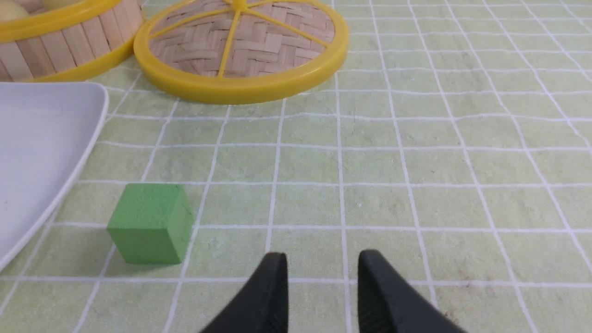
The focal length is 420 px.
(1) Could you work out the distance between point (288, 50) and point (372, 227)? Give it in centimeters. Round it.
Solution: 21
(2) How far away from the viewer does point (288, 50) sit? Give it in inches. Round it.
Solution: 16
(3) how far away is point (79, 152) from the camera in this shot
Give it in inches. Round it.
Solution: 12
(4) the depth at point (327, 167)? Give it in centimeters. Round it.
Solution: 32
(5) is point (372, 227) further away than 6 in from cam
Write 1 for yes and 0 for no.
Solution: 1
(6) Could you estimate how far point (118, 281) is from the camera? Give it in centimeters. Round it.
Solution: 25
